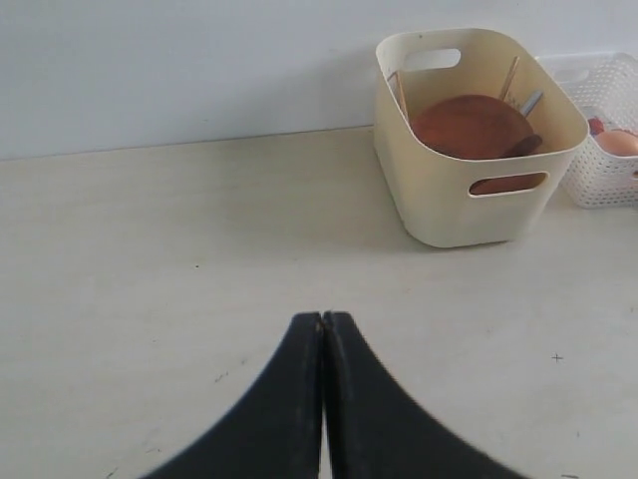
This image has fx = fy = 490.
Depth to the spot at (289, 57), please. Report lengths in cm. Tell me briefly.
Maybe 62.2 cm.
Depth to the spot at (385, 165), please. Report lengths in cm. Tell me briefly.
Maybe 62.2 cm.
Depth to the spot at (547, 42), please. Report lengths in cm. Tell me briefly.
Maybe 66.8 cm.
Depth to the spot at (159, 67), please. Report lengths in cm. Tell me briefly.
Maybe 60.5 cm.
